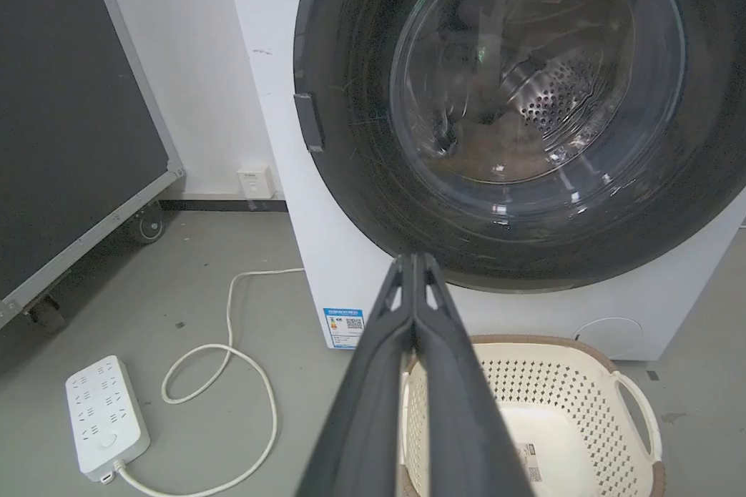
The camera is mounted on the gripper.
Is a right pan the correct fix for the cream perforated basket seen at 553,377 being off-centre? yes
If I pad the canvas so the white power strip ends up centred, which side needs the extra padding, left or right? left
